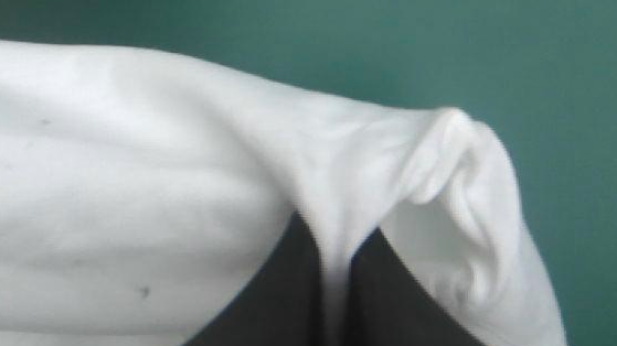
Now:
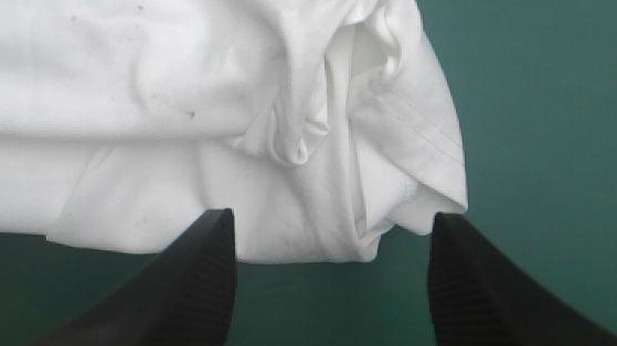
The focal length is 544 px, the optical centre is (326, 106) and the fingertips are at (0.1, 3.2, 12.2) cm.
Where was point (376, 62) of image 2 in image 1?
[441, 252]
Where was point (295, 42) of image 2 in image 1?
[324, 227]
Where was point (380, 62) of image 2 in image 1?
[450, 257]
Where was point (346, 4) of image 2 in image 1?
[408, 170]
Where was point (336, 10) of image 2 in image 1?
[391, 178]
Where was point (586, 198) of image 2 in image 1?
out of view
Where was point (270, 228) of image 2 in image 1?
out of view
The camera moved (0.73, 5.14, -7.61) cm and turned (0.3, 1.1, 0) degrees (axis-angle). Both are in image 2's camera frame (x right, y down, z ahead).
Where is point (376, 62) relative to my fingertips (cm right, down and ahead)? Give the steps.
Same point in image 1: (441, 252)
Lens distortion: small
Without the rotation = (441, 252) rotated by (-0.3, -1.1, 0) degrees = (430, 254)
Disparity in y = 254 - 62 = 192 px
Pixels from centre = 254 - 106 = 148 px
Depth = (focal length * move down - pixels from centre * move ahead) / disparity = (544 * 5.14 - 148 * (-7.61)) / 192 = (2796.16 - (-1126.28)) / 192 = 3922.44 / 192 = 20.4 cm
Right of the camera = (x - centre x) * depth / focal length = (376 - 326) * 20.4 / 544 = 1.9 cm
Down from the camera = (y - centre y) * depth / focal length = (62 - 106) * 20.4 / 544 = -1.6 cm
Offset = (right, down, depth) - fingertips = (1.9, -1.6, 20.4) - (0.1, 3.2, 12.2) = (1.8, -4.8, 8.2) cm
If I closed now, would that point be between the fingertips? no
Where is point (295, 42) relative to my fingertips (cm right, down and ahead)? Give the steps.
Same point in image 1: (324, 227)
Lens distortion: small
Without the rotation = (324, 227) rotated by (-0.3, -1.1, 0) degrees = (314, 230)
Disparity in y = 230 - 42 = 188 px
Pixels from centre = 230 - 106 = 124 px
Depth = (focal length * move down - pixels from centre * move ahead) / disparity = (544 * 5.14 - 124 * (-7.61)) / 188 = (2796.16 - (-943.64)) / 188 = 3739.8 / 188 = 19.9 cm
Right of the camera = (x - centre x) * depth / focal length = (295 - 326) * 19.9 / 544 = -1.1 cm
Down from the camera = (y - centre y) * depth / focal length = (42 - 106) * 19.9 / 544 = -2.3 cm
Offset = (right, down, depth) - fingertips = (-1.1, -2.3, 19.9) - (0.1, 3.2, 12.2) = (-1.2, -5.5, 7.7) cm
If I closed now, would that point be between the fingertips? no
